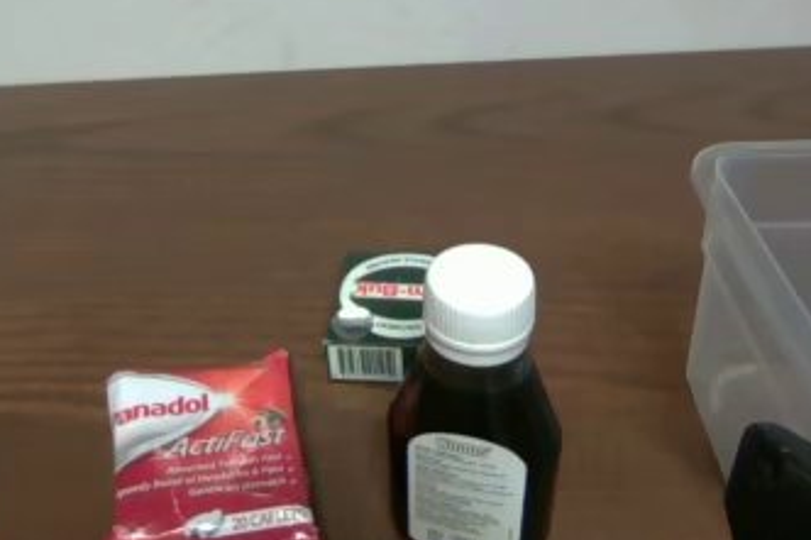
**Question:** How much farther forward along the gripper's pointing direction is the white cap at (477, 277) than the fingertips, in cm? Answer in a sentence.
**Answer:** To be level with the white cap at (477, 277), the gripper must still advance 11.1 cm.

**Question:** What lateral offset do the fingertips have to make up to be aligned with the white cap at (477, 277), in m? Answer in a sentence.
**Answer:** Relative to the jaws, the side-to-side position of the white cap at (477, 277) is 0.039 m right.

